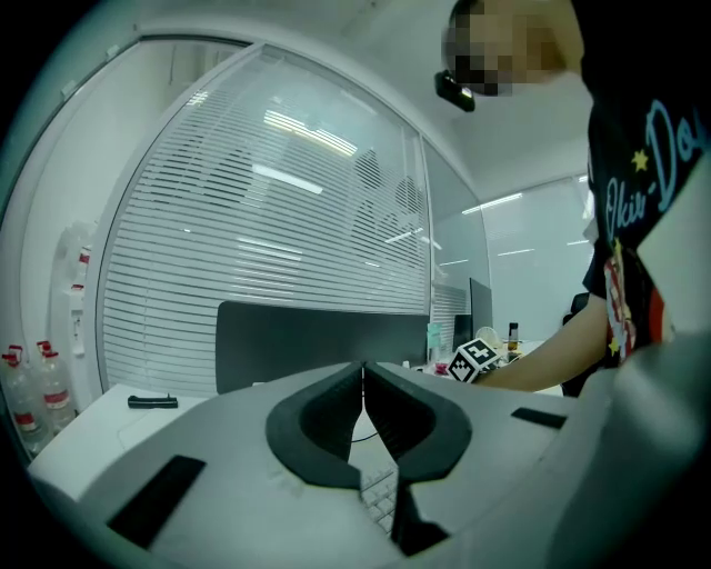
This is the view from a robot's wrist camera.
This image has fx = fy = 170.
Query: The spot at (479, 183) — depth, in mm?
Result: 1534 mm
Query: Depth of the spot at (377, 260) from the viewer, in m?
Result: 0.671 m
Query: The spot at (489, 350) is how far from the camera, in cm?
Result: 26.8 cm
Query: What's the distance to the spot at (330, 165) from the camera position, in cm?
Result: 58.3 cm
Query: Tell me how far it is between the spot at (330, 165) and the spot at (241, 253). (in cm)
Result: 48.0 cm
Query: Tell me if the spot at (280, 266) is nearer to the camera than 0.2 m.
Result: no
